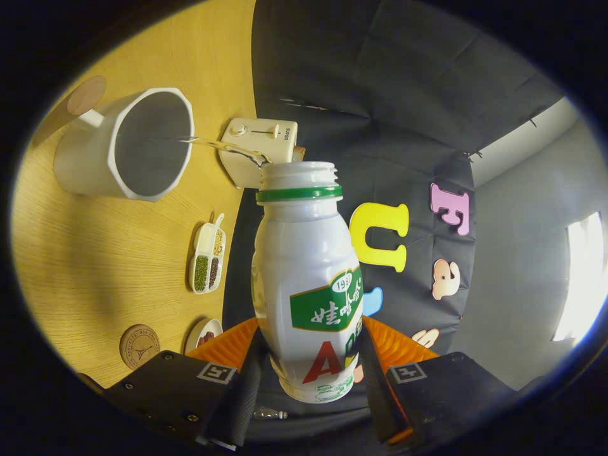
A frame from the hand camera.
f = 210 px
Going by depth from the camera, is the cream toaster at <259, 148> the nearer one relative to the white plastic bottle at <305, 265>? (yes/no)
No.
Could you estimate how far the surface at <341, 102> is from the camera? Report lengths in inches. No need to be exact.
That's 35in.
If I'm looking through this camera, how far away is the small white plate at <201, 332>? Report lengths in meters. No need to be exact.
It's roughly 0.39m from the lens.
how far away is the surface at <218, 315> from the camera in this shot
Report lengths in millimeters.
Close to 618mm.
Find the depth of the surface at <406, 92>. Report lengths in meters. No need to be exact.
0.72m or so.
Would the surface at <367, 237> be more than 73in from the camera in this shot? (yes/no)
No.
